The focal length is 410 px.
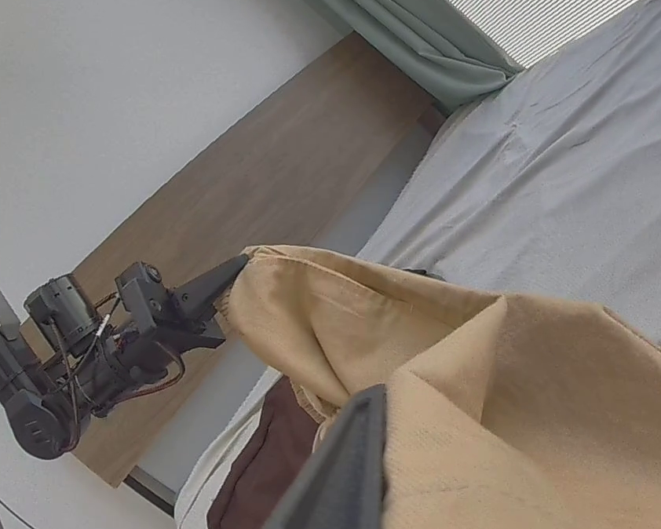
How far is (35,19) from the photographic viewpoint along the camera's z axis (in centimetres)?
92.7

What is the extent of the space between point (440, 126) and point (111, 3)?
3.917 feet

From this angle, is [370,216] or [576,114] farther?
[370,216]

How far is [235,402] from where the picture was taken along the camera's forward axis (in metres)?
0.990

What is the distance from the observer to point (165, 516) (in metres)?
0.864

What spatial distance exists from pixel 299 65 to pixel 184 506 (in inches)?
50.32

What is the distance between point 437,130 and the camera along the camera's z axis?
137.1 cm

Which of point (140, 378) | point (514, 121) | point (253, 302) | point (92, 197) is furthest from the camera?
point (92, 197)

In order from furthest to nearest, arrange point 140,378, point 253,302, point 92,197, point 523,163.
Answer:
point 92,197
point 523,163
point 140,378
point 253,302

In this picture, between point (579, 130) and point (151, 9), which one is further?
point (151, 9)

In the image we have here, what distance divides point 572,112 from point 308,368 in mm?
643

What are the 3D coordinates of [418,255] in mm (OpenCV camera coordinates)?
(161, -15, 744)

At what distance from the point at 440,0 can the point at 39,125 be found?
1.197 metres

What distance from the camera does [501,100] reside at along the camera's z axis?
3.345 feet

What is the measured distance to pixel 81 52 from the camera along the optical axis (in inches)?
38.60

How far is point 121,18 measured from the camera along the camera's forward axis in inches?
40.74

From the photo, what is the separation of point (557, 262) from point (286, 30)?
4.120ft

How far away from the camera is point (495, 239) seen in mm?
561

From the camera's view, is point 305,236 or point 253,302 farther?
point 305,236

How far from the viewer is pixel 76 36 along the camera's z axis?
0.976 meters

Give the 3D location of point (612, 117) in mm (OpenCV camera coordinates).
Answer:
(423, -207, 490)

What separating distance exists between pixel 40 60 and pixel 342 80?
0.928 m

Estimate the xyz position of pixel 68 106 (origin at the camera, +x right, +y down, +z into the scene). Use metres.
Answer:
(-0.722, -0.388, 0.954)
